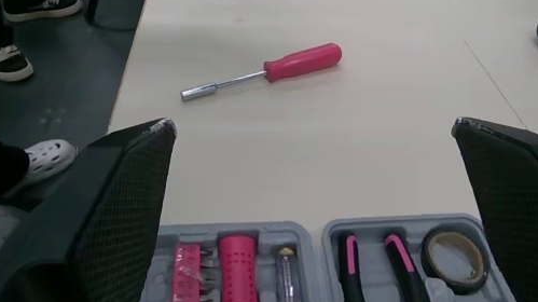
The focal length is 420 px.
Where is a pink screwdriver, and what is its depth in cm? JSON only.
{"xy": [322, 57], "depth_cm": 43.6}
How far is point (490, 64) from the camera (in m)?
0.485
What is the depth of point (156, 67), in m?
0.427
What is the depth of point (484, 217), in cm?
9.0
